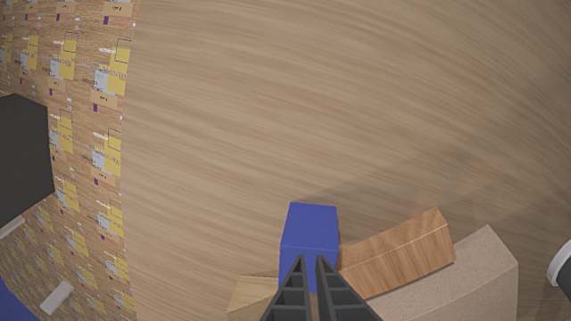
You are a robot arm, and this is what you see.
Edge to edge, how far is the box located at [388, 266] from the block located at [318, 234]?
0.8cm
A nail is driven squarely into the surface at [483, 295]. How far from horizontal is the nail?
90 deg
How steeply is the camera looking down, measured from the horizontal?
68 deg
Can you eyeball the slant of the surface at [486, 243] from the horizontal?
90 deg
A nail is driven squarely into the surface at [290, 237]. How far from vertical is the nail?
90 deg
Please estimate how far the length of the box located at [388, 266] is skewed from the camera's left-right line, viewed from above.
31 deg
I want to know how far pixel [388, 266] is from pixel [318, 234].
8.6cm
